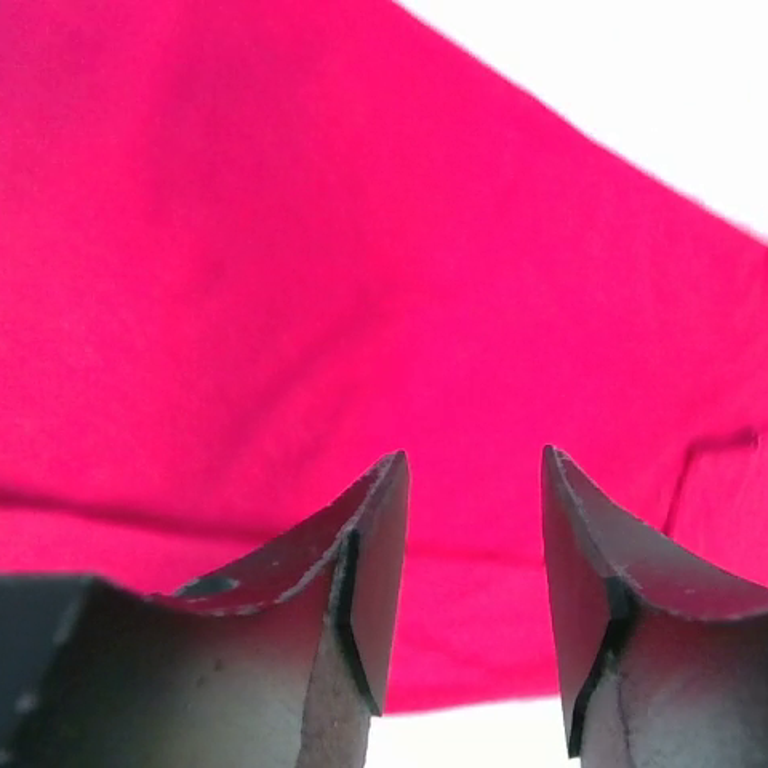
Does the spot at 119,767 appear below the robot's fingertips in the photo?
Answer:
yes
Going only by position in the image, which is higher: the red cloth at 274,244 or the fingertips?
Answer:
the red cloth at 274,244
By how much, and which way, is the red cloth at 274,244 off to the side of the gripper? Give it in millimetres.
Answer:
left: 80 mm
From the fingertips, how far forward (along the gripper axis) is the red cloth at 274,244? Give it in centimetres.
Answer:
12 cm
